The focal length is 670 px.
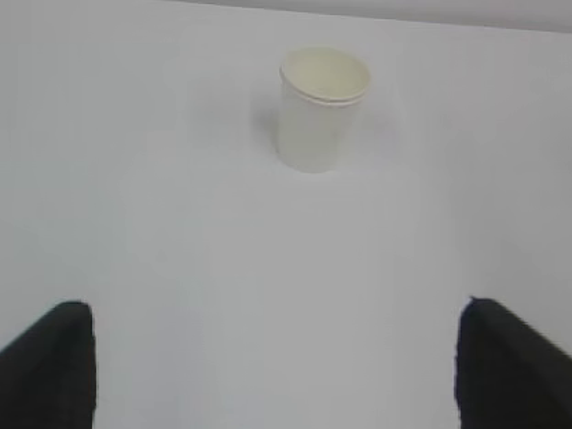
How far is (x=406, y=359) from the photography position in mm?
452

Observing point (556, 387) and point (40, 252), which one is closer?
point (556, 387)

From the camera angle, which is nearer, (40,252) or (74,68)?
(40,252)

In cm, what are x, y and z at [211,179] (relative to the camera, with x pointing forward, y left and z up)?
(54.2, 6.0, 2.8)

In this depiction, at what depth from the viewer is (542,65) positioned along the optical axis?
73.5 cm

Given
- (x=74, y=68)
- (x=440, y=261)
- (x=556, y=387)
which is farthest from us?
(x=74, y=68)

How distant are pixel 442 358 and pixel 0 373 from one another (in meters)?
0.398

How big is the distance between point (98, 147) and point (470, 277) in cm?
30.9

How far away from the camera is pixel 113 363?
0.418m

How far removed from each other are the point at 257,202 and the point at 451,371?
18.8cm

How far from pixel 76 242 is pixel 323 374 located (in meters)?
0.195

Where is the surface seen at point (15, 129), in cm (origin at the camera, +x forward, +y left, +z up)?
(54.7, 22.2, 6.9)

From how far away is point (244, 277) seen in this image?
479mm

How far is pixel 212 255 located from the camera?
0.488m

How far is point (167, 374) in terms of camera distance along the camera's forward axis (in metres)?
0.419

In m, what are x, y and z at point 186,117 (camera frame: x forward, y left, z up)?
(0.590, 0.088, 0.086)

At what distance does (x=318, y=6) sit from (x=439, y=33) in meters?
0.139

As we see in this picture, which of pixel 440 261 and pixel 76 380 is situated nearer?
pixel 76 380

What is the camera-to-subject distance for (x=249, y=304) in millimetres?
464

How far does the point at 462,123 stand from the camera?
0.642 m

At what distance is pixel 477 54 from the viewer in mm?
732

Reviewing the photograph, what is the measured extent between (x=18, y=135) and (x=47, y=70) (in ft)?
0.303

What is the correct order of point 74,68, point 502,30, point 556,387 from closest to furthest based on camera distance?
point 556,387
point 74,68
point 502,30
